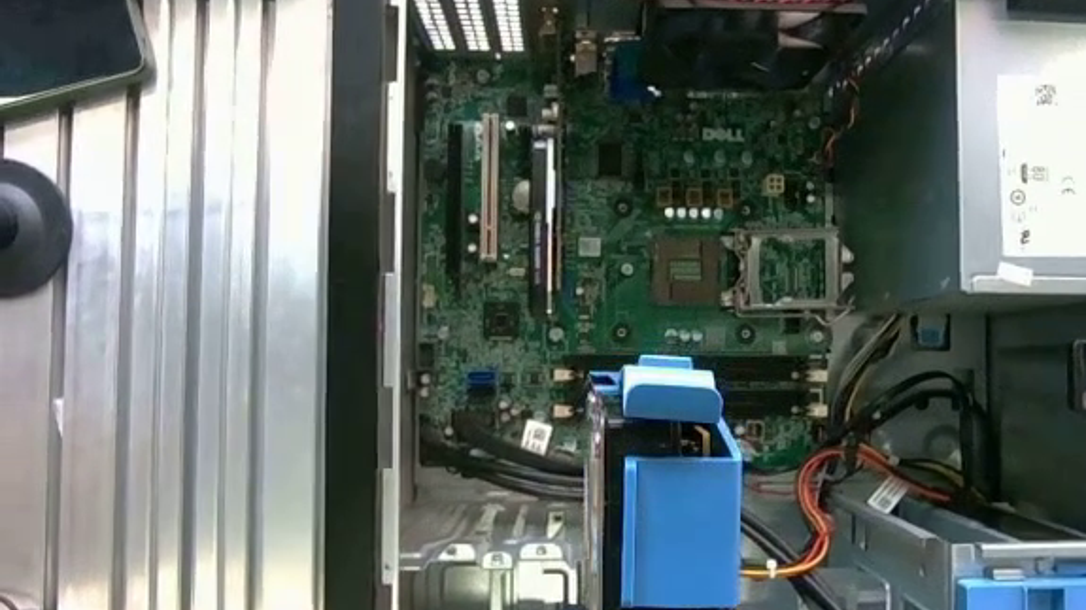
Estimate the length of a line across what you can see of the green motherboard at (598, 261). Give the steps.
Real size ≈ 24.5 cm
Opposite edges: (422, 247), (842, 281)
Apparent size = √((842 - 422)² + (281 - 247)²) = 421 px
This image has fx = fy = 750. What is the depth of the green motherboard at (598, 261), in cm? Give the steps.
Distance from the camera = focal length · real size / apparent size = 750 · 24.5 / 421 = 43.6 cm
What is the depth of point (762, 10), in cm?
31.2
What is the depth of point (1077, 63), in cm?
32.2
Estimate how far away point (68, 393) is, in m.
0.44
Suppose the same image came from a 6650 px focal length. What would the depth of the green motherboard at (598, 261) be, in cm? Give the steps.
Distance from the camera = focal length · real size / apparent size = 6650 · 24.5 / 421 = 387.0 cm
